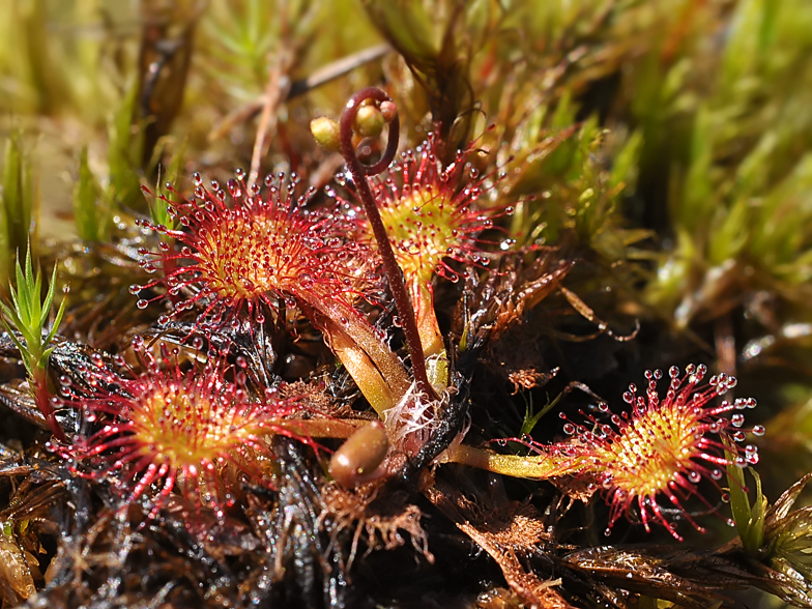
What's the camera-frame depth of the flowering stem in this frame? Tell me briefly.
Estimated at 7.5 centimeters.
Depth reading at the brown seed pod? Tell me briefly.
Estimated at 7.3 centimeters.
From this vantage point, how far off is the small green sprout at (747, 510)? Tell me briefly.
Maybe 8.1 centimeters.
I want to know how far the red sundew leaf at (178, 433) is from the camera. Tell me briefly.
7.5 centimeters, roughly.
